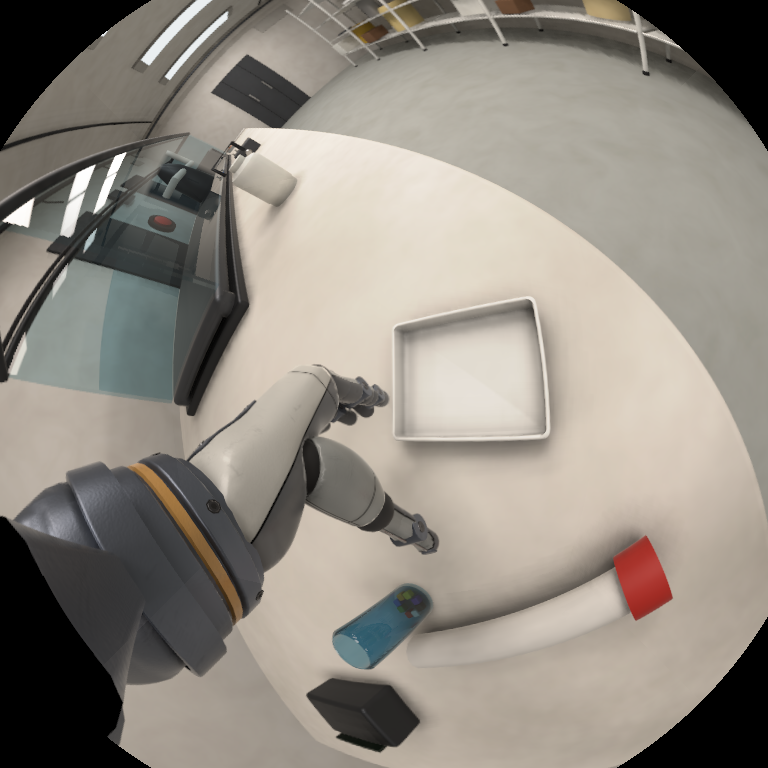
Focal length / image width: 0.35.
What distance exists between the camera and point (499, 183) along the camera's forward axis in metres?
1.11

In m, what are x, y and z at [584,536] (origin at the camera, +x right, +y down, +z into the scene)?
(0.187, 0.142, 0.175)

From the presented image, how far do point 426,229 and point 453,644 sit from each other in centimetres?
50.1

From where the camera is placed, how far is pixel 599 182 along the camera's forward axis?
0.78m

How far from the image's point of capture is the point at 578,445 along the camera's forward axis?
7.74 inches

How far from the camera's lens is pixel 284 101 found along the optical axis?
3.74m

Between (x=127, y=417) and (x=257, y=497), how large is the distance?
1824mm

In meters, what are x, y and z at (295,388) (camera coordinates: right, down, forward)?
(-0.038, 0.002, 0.112)

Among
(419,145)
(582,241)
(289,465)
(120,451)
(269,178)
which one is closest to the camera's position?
(289,465)

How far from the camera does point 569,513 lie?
0.19 m

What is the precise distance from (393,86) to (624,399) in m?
4.16

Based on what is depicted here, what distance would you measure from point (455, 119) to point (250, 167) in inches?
75.71

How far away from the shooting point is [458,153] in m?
1.28

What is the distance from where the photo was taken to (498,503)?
9.13 inches

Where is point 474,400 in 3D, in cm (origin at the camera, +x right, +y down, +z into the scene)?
(9.0, 1.6, 25.9)

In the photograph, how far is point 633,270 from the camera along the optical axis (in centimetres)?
71.6

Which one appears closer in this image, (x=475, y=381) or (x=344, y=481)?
(x=344, y=481)

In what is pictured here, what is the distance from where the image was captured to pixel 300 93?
12.169 ft

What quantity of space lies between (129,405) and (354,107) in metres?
4.24

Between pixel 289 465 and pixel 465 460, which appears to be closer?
pixel 289 465

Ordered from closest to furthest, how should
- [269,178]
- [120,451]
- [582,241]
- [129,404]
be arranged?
[582,241], [269,178], [120,451], [129,404]

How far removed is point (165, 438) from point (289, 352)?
144.9 cm

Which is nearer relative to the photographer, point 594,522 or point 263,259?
point 594,522
